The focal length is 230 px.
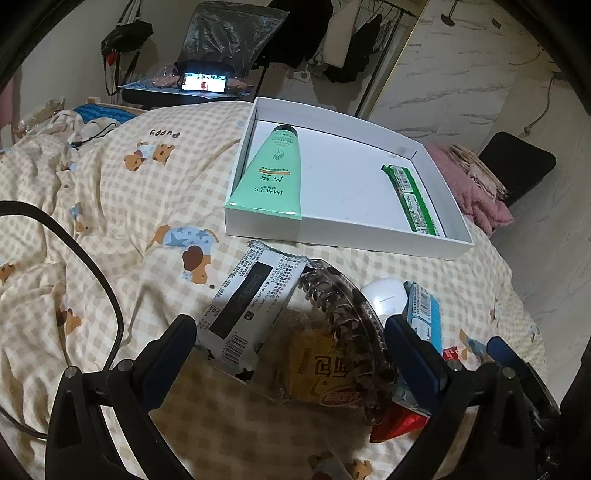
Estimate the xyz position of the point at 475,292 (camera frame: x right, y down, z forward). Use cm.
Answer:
(21.8, 4.8, 19.5)

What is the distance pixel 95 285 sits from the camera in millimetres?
142

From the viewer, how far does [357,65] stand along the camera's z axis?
36.51 inches

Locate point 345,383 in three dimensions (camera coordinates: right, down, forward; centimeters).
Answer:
(3.2, 7.6, 11.2)

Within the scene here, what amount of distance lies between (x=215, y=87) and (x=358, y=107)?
3.378 ft

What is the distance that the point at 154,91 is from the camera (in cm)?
51.8

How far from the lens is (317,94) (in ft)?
4.533

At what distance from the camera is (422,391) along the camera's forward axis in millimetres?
62

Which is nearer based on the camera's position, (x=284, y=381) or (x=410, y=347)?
(x=410, y=347)

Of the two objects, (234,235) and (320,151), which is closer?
(234,235)

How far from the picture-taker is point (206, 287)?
16.1cm

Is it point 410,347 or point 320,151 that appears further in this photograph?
point 320,151

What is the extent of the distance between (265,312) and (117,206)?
0.740ft

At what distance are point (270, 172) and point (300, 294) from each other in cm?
9.9

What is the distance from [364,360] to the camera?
110mm

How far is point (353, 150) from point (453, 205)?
0.506 feet

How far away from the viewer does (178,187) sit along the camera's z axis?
0.230 meters
